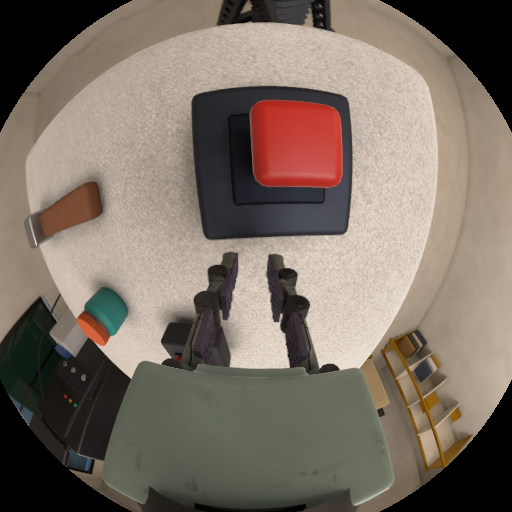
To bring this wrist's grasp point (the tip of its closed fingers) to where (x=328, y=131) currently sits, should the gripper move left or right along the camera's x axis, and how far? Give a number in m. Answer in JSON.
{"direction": "right", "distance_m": 0.029}

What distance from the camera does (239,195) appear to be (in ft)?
0.377

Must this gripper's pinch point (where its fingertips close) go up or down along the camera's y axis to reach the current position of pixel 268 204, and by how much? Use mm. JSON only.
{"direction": "up", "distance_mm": 53}

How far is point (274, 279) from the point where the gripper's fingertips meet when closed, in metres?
0.028

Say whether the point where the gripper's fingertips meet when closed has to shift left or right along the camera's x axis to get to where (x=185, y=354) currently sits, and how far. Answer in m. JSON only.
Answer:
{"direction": "left", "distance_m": 0.029}

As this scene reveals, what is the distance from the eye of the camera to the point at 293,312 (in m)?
0.088

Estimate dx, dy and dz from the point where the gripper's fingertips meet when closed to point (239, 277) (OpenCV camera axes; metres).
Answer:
(-0.019, 0.013, 0.088)

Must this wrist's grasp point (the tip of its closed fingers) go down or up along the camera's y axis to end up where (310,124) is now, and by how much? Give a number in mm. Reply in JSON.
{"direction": "up", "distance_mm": 62}

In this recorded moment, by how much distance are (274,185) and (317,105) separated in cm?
3.7

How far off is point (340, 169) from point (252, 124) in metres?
0.037

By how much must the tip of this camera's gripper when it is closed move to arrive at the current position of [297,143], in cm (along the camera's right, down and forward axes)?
(1.7, -5.5, -9.0)

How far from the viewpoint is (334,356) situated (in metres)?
0.337

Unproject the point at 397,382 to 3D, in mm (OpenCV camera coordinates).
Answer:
(1912, 1709, 1278)

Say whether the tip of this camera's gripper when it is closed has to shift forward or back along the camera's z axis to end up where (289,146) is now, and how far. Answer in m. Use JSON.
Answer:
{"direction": "back", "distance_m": 0.089}

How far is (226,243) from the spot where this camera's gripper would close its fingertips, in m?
0.079

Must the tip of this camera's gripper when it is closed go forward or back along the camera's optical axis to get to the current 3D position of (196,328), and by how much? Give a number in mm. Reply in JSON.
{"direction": "back", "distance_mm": 66}

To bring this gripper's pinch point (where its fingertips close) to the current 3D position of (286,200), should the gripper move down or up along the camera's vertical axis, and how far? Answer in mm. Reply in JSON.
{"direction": "up", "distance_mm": 55}

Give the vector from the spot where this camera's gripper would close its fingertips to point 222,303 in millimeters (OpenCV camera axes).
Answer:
(-17, 13, -40)

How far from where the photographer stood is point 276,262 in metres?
0.136

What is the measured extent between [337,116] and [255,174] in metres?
0.040
